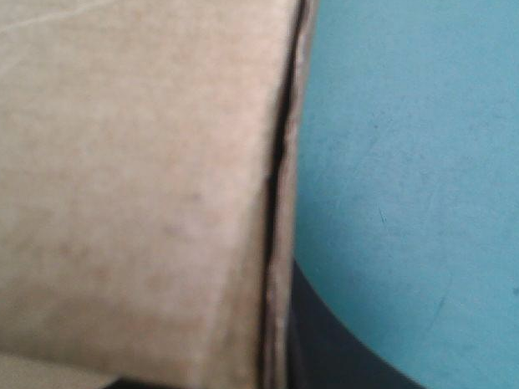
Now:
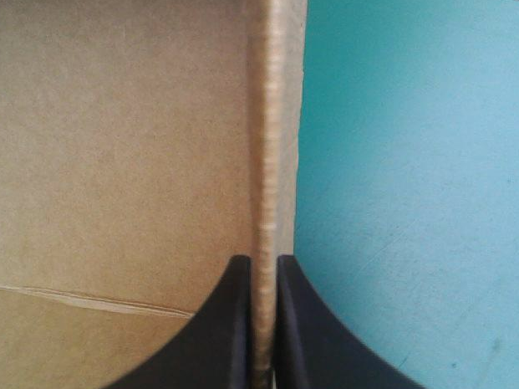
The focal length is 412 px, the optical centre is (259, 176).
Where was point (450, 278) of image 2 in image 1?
[464, 164]
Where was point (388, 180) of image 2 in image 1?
[338, 40]
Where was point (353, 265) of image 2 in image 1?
[318, 185]
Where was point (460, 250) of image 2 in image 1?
[470, 118]
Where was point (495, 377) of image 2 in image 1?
out of view
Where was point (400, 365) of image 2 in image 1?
[424, 316]
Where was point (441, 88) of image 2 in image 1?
out of view
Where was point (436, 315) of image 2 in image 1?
[458, 226]
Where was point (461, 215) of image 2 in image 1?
[459, 65]
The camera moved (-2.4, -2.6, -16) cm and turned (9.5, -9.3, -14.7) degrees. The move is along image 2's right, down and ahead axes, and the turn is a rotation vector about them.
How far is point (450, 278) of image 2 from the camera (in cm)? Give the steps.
In image 1: (464, 164)
Lens distortion: small
With the camera's turn undone = (464, 164) rotated by (-9.5, 9.3, 14.7) degrees = (547, 303)
Disparity in x = 547 - 450 = 97 px
Pixels from centre = 547 - 259 = 288 px
Depth = (focal length * move right - pixels from centre * move ahead) / disparity = (412 * (-2.4) - 288 * (-16)) / 97 = (-988.8 - (-4608)) / 97 = 3619.2 / 97 = 37.3 cm
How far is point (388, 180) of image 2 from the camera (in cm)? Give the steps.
In image 1: (338, 40)
Lens distortion: small
With the camera's turn undone = (338, 40) rotated by (-9.5, 9.3, 14.7) degrees = (430, 140)
Disparity in x = 430 - 388 = 42 px
Pixels from centre = 430 - 259 = 171 px
Depth = (focal length * move right - pixels from centre * move ahead) / disparity = (412 * (-2.4) - 171 * (-16)) / 42 = (-988.8 - (-2736)) / 42 = 1747.2 / 42 = 41.6 cm
